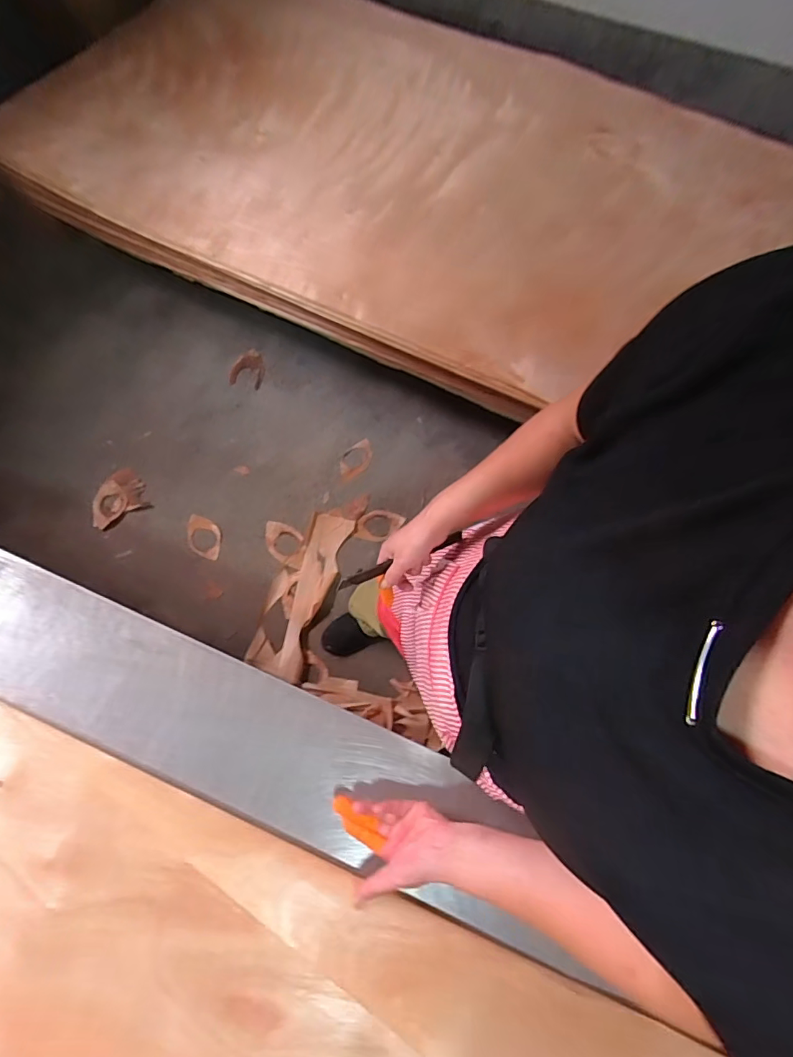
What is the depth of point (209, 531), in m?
1.496
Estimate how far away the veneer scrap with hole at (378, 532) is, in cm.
151.1
